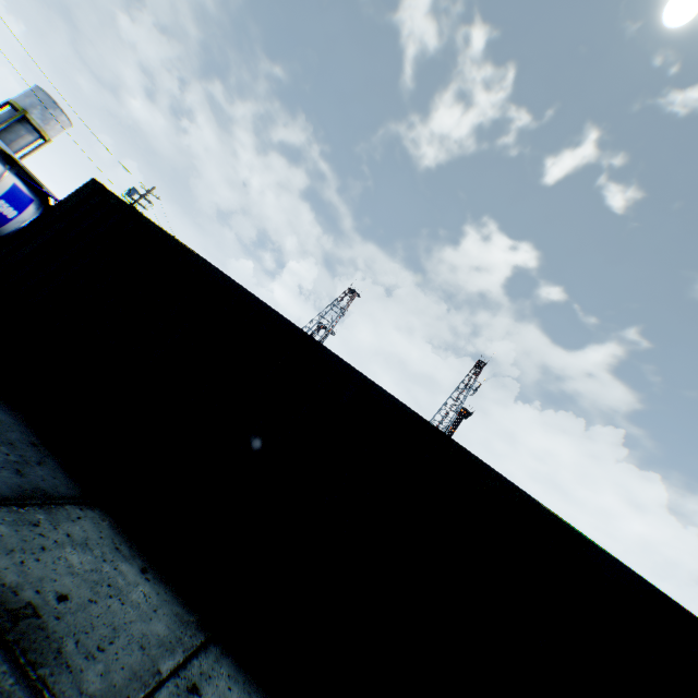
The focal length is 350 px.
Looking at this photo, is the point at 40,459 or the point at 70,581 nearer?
the point at 70,581

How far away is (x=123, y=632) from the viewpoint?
8.59ft

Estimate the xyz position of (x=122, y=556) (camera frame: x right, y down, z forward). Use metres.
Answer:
(-2.18, 2.01, 3.37)

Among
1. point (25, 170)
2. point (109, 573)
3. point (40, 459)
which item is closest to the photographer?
point (109, 573)

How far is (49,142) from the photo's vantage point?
38531 mm

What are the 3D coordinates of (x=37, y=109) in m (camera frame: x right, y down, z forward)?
(-32.31, -24.84, 36.22)

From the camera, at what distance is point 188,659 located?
2852 millimetres

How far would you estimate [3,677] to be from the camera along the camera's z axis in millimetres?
1819

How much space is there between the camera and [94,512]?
12.0ft

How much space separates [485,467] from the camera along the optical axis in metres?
3.98

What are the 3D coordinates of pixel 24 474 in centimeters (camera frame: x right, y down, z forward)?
(-312, 121, 335)

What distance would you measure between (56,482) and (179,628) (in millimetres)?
1956

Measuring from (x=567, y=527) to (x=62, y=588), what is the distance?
4.58m

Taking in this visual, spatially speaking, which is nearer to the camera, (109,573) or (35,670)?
(35,670)

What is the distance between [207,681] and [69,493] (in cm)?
227

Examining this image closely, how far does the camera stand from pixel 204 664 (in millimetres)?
2932

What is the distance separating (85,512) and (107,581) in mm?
939

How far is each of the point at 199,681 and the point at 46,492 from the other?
2.22 meters

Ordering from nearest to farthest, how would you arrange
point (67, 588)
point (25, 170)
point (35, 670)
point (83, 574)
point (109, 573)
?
point (35, 670) → point (67, 588) → point (83, 574) → point (109, 573) → point (25, 170)

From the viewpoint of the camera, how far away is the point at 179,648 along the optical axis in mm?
2885

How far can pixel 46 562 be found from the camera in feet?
8.71

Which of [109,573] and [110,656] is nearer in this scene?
[110,656]

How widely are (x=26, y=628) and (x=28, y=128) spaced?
173 ft
